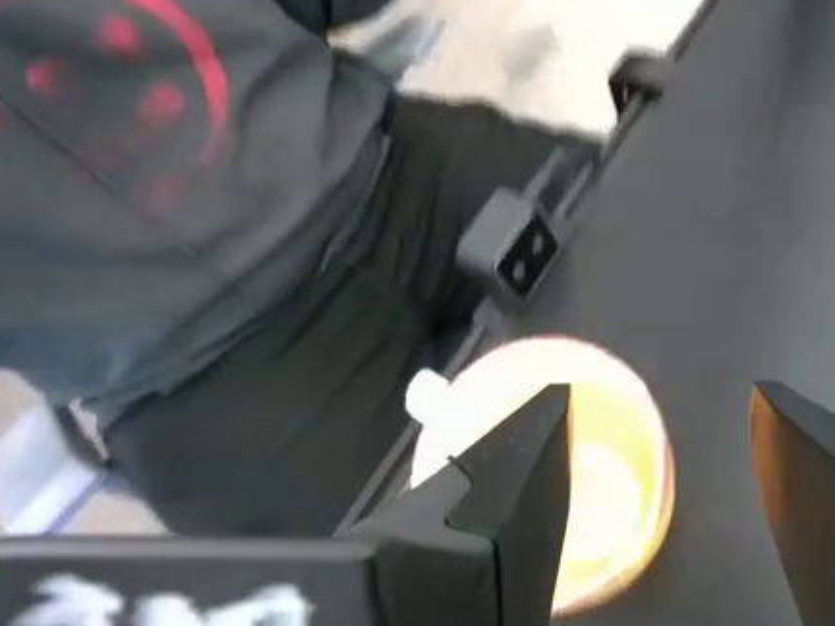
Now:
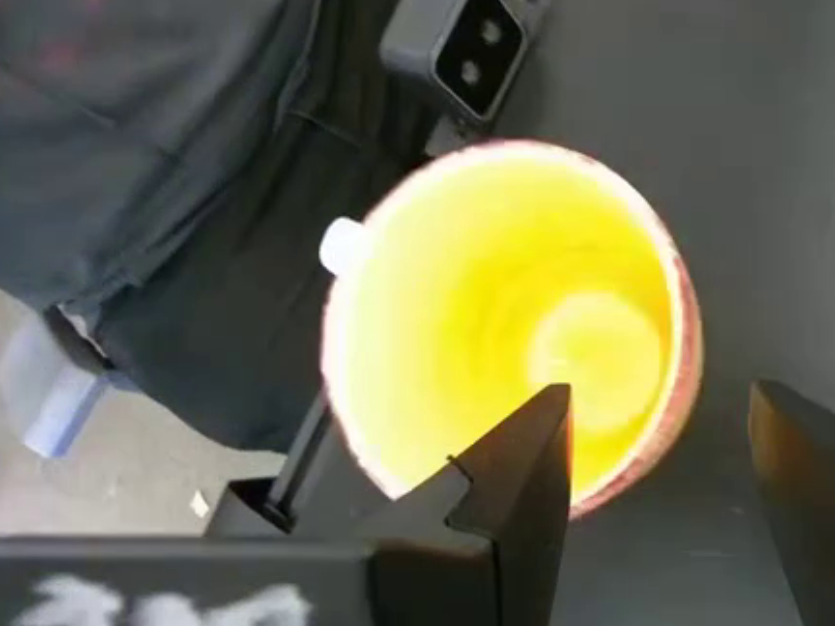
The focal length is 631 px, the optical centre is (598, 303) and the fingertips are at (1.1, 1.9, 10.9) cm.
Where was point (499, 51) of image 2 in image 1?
[541, 256]
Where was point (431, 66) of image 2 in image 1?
[494, 265]
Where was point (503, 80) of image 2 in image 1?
[539, 275]
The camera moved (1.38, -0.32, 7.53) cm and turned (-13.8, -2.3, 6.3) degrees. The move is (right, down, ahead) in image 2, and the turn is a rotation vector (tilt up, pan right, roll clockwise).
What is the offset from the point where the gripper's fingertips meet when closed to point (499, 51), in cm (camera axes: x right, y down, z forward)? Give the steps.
Same point in image 1: (541, 256)
Lens distortion: small
Corrected for the turn = (541, 256) rotated by (13.8, 2.3, -6.3) degrees = (551, 104)
Shift in y = 104 − 51 = 53 px
Pixels from centre = 104 − 303 = -199 px
Depth = (focal length × move down − pixels from centre × move ahead) ÷ shift = (631 × (-0.32) − (-199) × 7.53) ÷ 53 = (-201.92 − (-1498.47)) ÷ 53 = 1296.55 ÷ 53 = 24.5 cm
Right of the camera = (x − centre x) × depth ÷ focal length = (499 − 598) × 24.5 ÷ 631 = -3.8 cm
Down from the camera = (y − centre y) × depth ÷ focal length = (51 − 303) × 24.5 ÷ 631 = -9.8 cm
Offset = (right, down, depth) − fingertips = (-3.8, -9.8, 24.5) − (1.1, 1.9, 10.9) = (-4.9, -11.7, 13.6) cm
Between the fingers? no
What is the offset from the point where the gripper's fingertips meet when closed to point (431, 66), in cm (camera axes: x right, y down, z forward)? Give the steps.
Same point in image 1: (494, 265)
Lens distortion: small
Corrected for the turn = (494, 265) rotated by (13.8, 2.3, -6.3) degrees = (504, 119)
Shift in x = 504 − 431 = 73 px
Pixels from centre = 504 − 598 = -94 px
Depth = (focal length × move right − pixels from centre × move ahead) ÷ shift = (631 × 1.38 − (-94) × 7.53) ÷ 73 = (870.78 − (-707.82)) ÷ 73 = 1578.6 ÷ 73 = 21.6 cm
Right of the camera = (x − centre x) × depth ÷ focal length = (431 − 598) × 21.6 ÷ 631 = -5.7 cm
Down from the camera = (y − centre y) × depth ÷ focal length = (66 − 303) × 21.6 ÷ 631 = -8.1 cm
Offset = (right, down, depth) − fingertips = (-5.7, -8.1, 21.6) − (1.1, 1.9, 10.9) = (-6.8, -10.0, 10.7) cm
Between the fingers? no
